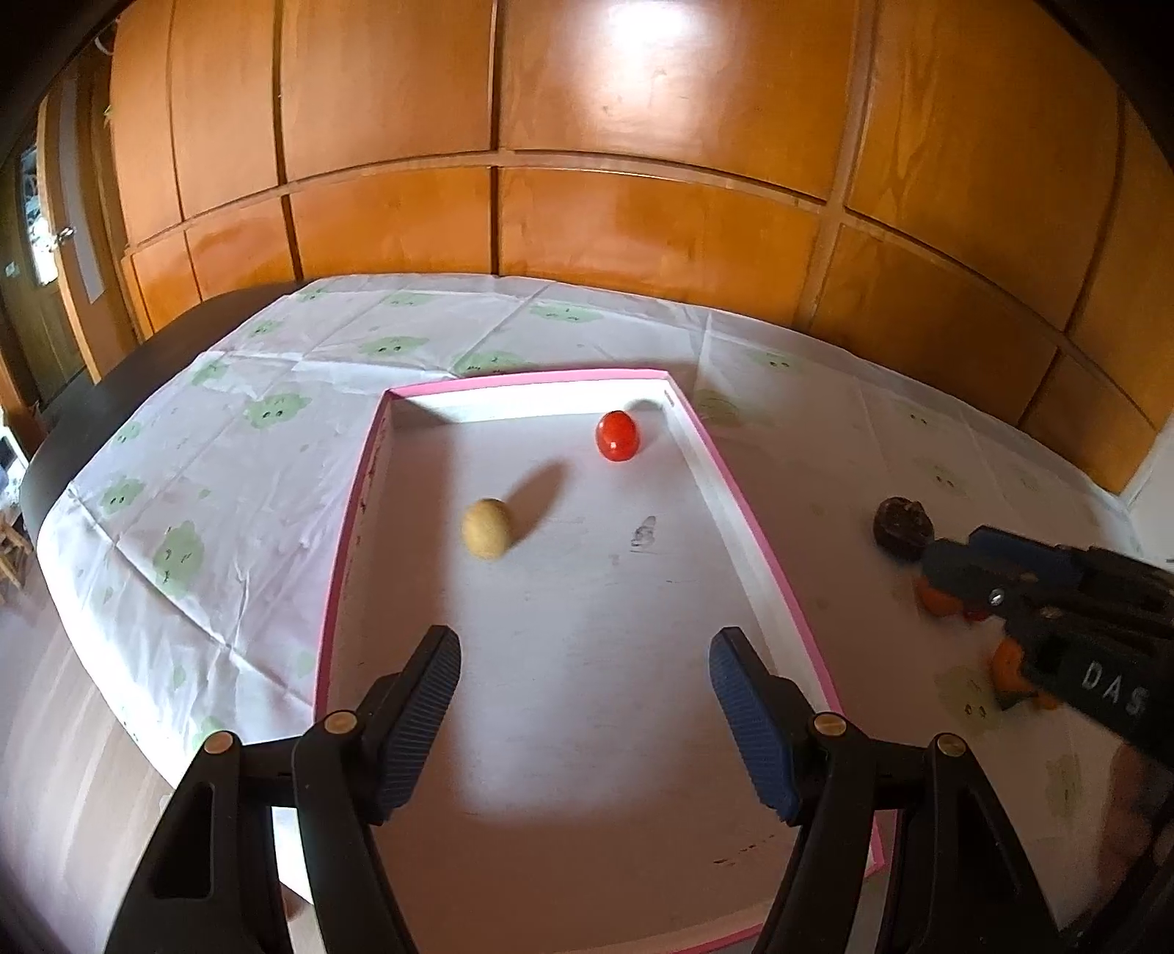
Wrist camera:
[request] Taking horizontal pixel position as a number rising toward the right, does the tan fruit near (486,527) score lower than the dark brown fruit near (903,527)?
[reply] Yes.
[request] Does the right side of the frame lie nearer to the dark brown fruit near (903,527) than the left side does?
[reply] Yes.
